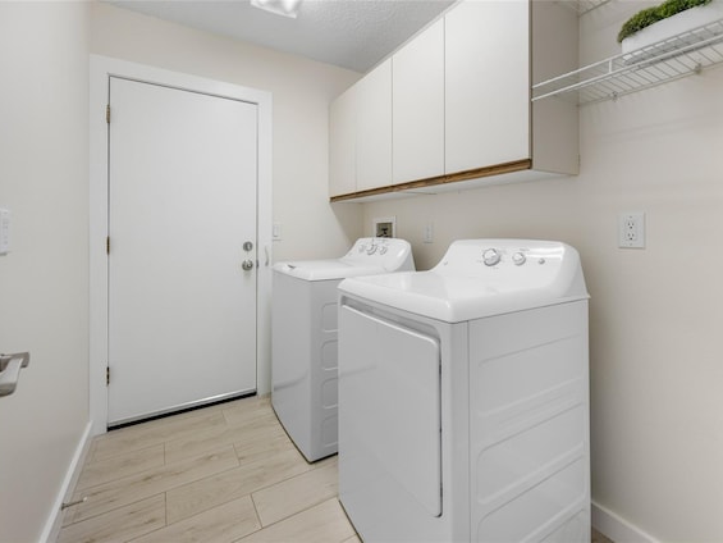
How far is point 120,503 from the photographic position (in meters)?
1.58

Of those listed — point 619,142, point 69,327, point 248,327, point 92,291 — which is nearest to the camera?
point 619,142

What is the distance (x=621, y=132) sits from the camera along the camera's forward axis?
128cm

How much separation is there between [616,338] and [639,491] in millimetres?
529

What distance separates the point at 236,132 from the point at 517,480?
2363 mm

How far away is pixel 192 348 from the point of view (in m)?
2.37

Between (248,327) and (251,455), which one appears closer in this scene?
(251,455)

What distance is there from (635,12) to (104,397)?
2.94 meters

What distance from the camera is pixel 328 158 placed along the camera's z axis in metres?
2.75

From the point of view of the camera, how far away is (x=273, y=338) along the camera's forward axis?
7.63ft

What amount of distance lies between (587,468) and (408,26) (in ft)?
7.73

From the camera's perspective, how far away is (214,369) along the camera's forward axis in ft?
8.00

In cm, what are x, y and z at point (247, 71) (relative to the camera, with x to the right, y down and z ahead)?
(-73, -129, 246)

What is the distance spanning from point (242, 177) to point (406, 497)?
80.9 inches

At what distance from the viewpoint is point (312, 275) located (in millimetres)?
1800

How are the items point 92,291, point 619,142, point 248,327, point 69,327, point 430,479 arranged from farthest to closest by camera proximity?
point 248,327 → point 92,291 → point 69,327 → point 619,142 → point 430,479

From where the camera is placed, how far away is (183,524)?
1.46m

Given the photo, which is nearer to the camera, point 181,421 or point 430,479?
point 430,479

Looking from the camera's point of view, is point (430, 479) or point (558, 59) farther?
point (558, 59)

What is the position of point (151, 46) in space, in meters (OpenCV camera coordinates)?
(-1.19, -1.27, 2.19)

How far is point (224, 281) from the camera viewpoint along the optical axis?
8.01 feet

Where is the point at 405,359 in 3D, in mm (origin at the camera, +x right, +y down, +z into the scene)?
(127, 252, 1084)

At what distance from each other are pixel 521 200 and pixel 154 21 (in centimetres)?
225
